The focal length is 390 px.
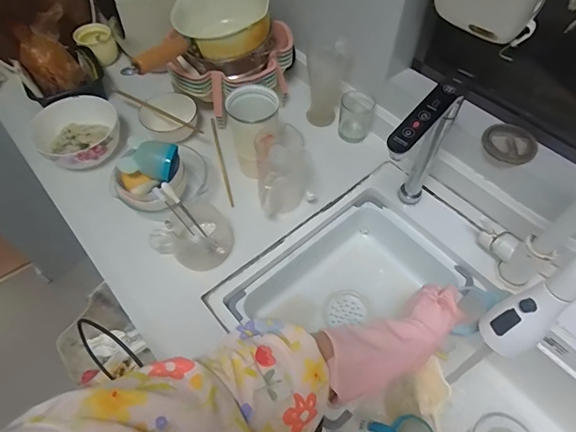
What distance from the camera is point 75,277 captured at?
59.54 inches

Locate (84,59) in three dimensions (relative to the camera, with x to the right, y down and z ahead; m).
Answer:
(-0.440, -0.338, 0.846)

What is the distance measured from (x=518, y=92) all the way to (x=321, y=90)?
0.35 m

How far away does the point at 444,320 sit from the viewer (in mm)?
450

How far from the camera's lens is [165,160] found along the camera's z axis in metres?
0.61

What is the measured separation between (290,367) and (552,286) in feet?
0.78

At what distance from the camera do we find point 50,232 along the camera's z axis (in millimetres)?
1430

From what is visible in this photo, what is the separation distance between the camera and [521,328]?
1.227 feet

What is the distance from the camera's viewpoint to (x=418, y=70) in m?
0.74

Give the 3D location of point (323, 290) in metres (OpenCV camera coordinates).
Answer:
(0.076, 0.159, 0.837)

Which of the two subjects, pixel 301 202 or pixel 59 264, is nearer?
pixel 301 202

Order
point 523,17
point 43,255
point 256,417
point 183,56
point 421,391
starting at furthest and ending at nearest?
point 43,255, point 183,56, point 523,17, point 421,391, point 256,417

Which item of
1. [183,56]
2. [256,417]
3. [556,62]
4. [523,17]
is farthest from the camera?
[183,56]

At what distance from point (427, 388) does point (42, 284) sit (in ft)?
4.91

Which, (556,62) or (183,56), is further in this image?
(183,56)

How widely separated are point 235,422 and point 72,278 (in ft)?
4.75

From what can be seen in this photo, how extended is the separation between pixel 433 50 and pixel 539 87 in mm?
187

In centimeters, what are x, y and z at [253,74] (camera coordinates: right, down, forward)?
(-6.8, -28.0, 77.7)

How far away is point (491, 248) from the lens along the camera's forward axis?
63.1 centimetres

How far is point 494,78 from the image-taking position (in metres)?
0.68

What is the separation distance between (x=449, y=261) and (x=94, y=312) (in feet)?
2.12

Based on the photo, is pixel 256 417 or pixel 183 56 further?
pixel 183 56

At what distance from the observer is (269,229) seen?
0.71m
